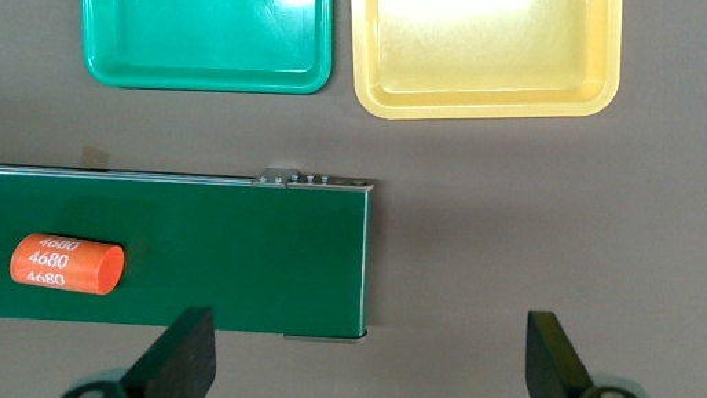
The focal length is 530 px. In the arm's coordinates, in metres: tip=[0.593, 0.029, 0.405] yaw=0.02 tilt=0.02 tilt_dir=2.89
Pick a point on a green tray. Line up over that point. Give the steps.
Green tray: pixel (264, 251)
Spot straight below the gripper: (405, 144)
Gap right in the image ~ -0.137 m
Gap up in the image ~ -0.095 m
Image right, in the arm's axes = (cos(yaw), sin(yaw)) = (cos(0.02), sin(0.02)) = (1.000, 0.020)
Image up, in the arm's axes = (-sin(yaw), cos(yaw)) = (-0.020, 1.000)
Move = gap right * image right + gap up * image up = -0.137 * (1.000, 0.020) + (-0.095) * (-0.020, 1.000) = (-0.135, -0.098) m
New position = tip + move = (0.593, 0.029) + (-0.135, -0.098) = (0.458, -0.069) m
Length of the move = sqrt((-0.135)**2 + (-0.098)**2) = 0.167 m
Lined up before the move (within 0.02 m)? 0.167 >= 0.02, so no
